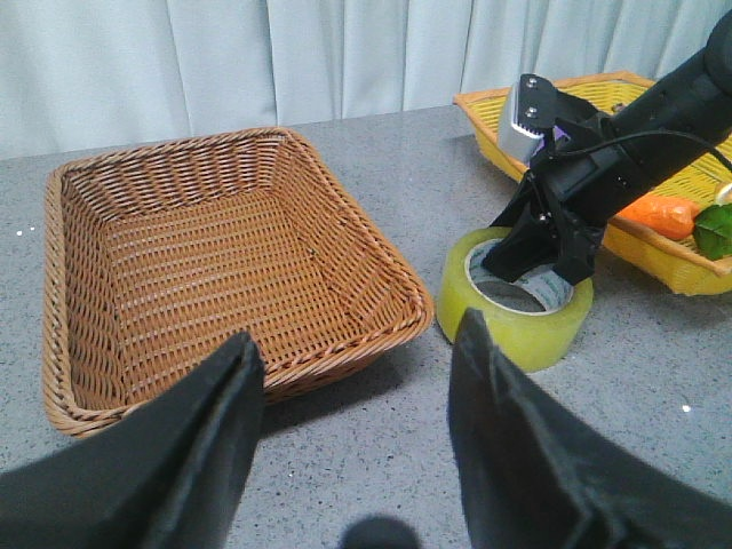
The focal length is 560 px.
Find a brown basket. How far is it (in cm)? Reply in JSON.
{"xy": [187, 243], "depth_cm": 52.9}
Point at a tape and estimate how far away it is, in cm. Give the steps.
Pixel: (534, 337)
Edge pixels: (445, 266), (574, 336)
Apparent span = √((574 - 445)² + (336 - 266)²) = 147 px
True span ≈ 10.5 cm
Distance = focal length · true span / apparent span = 560 · 10.5 / 147 = 40.0 cm
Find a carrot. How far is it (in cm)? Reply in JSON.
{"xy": [669, 216], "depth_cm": 51.2}
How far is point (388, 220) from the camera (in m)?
0.587
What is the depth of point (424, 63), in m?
0.800
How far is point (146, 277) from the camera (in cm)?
48.8
